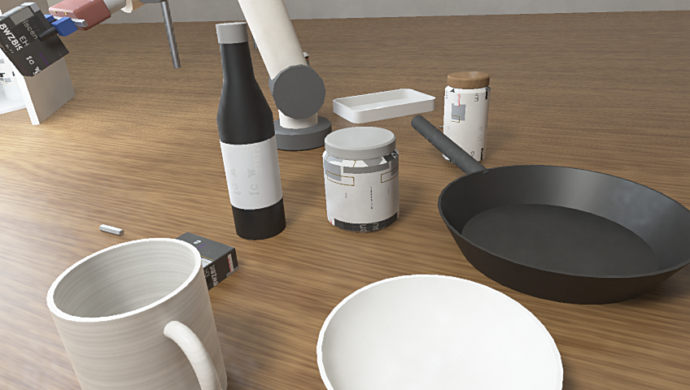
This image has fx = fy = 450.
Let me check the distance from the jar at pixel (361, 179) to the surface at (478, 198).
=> Around 156 mm
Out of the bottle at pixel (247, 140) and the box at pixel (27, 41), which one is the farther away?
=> The box
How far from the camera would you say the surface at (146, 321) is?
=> Around 250 mm
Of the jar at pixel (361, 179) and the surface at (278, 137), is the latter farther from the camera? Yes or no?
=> Yes
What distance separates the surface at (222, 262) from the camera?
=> Around 445 mm
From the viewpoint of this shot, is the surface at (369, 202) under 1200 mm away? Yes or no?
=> Yes
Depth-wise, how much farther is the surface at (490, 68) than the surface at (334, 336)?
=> Around 1078 mm
